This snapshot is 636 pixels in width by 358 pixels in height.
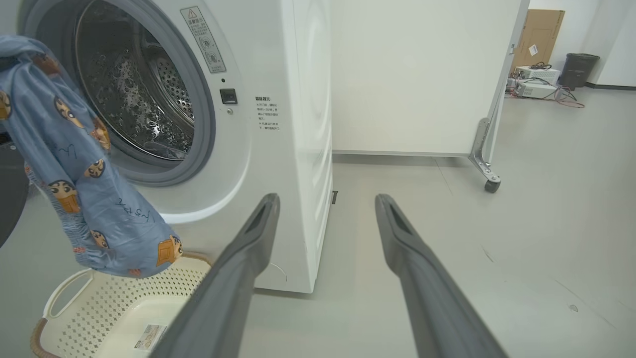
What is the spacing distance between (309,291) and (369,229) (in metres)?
0.31

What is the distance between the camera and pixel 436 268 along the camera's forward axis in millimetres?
73

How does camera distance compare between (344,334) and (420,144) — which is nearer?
(344,334)

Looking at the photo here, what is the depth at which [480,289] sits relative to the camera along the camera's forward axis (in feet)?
1.88

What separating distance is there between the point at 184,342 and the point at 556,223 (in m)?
1.04

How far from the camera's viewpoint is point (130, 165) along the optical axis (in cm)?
45.6

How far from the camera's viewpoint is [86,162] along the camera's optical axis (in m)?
0.29

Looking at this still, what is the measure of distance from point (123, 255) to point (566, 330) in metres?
0.83

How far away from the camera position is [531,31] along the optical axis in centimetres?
237.5

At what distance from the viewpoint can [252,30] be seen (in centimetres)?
27.4

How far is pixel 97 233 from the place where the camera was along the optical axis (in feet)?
1.04

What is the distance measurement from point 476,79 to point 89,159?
1070mm

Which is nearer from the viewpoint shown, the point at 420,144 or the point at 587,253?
the point at 587,253

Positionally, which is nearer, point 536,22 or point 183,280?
point 183,280

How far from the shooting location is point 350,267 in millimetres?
655

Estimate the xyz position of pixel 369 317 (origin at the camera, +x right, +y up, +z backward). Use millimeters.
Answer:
(115, -265, -535)

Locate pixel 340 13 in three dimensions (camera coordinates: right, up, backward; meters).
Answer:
(0.073, 0.606, -0.775)
